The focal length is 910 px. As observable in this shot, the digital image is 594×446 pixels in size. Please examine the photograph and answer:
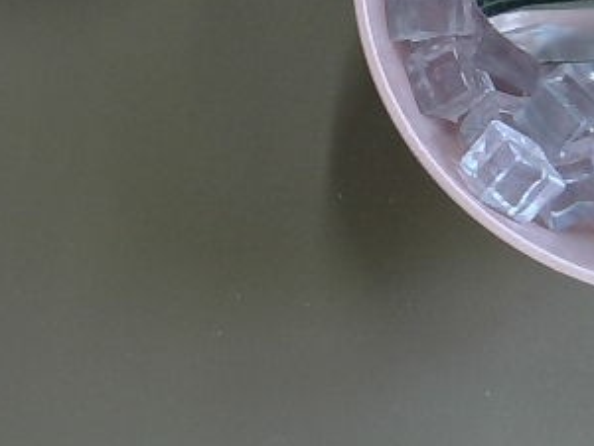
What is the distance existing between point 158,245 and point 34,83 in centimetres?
8.7

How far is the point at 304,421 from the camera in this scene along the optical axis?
1.194 feet

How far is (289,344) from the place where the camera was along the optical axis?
1.198ft

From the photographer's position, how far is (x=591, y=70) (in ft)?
0.950

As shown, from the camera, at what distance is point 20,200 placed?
0.379 m

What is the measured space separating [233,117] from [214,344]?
0.299ft

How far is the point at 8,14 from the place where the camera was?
1.249ft

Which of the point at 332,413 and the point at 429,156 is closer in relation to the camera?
the point at 429,156

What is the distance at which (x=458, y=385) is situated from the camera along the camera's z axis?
14.06 inches

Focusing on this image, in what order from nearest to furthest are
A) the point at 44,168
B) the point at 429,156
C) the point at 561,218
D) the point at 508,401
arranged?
the point at 429,156
the point at 561,218
the point at 508,401
the point at 44,168

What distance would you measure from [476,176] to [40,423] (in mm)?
207

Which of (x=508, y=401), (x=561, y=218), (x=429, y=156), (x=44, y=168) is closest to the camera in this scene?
(x=429, y=156)

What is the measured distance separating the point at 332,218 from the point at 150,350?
90 millimetres

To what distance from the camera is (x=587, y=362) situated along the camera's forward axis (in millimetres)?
352

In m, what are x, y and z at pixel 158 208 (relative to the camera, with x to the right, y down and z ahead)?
(-0.056, -0.006, 0.372)

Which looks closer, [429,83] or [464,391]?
[429,83]

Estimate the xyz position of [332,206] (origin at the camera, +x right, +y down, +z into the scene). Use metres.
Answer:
(0.014, -0.007, 0.364)

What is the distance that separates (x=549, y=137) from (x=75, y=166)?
0.191m

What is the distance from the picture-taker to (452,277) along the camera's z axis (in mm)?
358

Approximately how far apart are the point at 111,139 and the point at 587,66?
19.0 centimetres

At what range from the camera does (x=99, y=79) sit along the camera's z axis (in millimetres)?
375

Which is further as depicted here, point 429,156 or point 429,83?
point 429,83

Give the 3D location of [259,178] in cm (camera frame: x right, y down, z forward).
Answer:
(-1.5, -1.8, 36.7)
